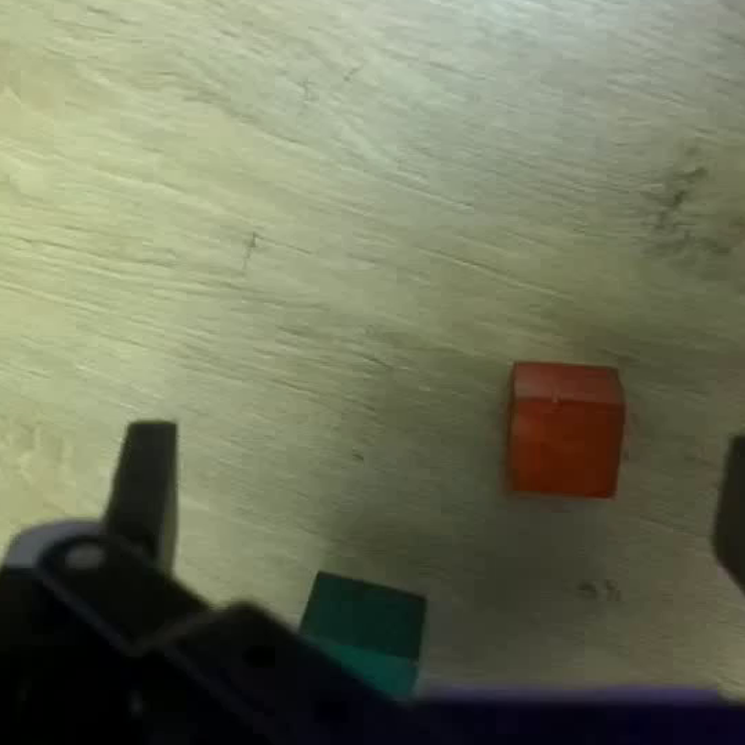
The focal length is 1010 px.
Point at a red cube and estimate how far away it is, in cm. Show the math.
Location: (566, 415)
Edge pixels: (562, 495), (570, 366)
Apparent size = √((570 - 562)² + (495 - 366)²) = 129 px
Actual size ≈ 5.0 cm
Depth = focal length · actual size / apparent size = 1010 · 5.0 / 129 = 39.1 cm
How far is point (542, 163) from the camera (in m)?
0.375
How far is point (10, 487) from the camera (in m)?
0.479
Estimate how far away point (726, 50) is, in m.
0.348
